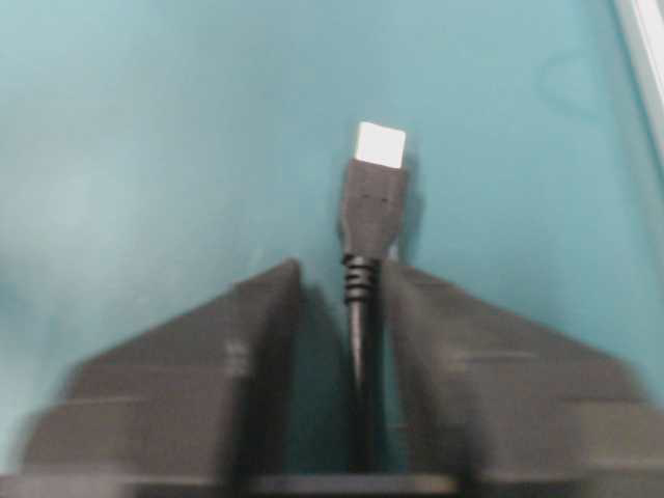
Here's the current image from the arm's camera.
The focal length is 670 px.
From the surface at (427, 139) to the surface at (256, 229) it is 5.1 centimetres.
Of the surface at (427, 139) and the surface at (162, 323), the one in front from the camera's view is the surface at (162, 323).
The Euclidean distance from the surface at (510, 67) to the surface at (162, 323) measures 12.6 centimetres.
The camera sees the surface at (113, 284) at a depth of 15.8 centimetres.
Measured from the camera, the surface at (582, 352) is 9.5 centimetres away.
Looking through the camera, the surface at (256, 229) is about 16.4 centimetres away.
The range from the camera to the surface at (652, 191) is 17.2 centimetres.
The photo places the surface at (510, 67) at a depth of 18.6 centimetres.
